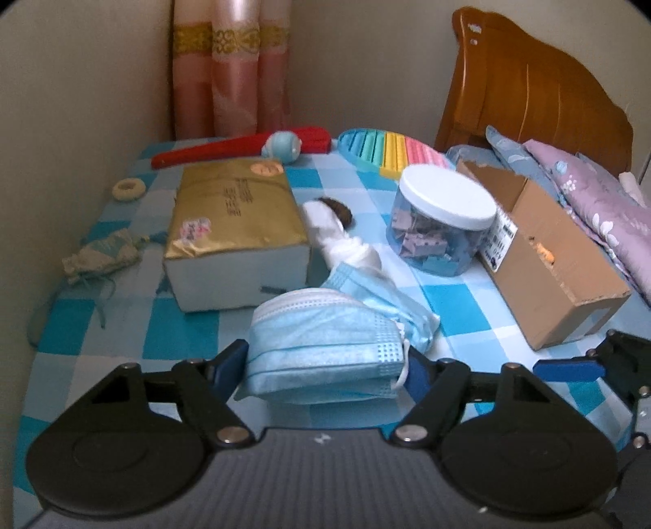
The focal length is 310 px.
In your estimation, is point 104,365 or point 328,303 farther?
point 104,365

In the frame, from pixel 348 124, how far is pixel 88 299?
44.29 inches

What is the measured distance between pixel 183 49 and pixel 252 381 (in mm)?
603

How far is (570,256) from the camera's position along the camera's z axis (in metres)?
0.27

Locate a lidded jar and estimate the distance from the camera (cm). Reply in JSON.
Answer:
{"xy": [444, 220], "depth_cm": 23.0}

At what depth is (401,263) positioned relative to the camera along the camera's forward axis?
0.900 feet

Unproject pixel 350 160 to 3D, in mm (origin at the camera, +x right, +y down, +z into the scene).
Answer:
(41, -164, 429)

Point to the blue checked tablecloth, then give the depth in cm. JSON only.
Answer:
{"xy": [456, 301], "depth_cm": 24.6}

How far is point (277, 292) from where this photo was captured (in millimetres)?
209

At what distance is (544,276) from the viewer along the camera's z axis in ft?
0.65

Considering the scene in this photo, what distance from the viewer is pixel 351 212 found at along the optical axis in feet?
1.07

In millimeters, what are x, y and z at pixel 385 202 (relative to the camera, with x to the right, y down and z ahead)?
(76, -83, 354)

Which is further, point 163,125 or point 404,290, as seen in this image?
point 163,125

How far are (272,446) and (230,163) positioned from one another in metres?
0.25

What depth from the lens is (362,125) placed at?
1108 mm

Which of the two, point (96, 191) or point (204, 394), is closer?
point (204, 394)

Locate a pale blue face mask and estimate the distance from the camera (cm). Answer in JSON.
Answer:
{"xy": [322, 338], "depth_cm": 12.4}

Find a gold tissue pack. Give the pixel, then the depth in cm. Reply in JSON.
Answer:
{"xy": [236, 228], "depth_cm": 18.5}

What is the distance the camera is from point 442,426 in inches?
2.38

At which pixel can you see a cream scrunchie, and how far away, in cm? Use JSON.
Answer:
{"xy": [129, 188], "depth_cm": 30.5}

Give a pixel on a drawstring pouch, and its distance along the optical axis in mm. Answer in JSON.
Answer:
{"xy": [102, 256], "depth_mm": 205}

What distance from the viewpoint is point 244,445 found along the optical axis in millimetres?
55

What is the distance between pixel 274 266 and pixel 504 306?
21.4 cm
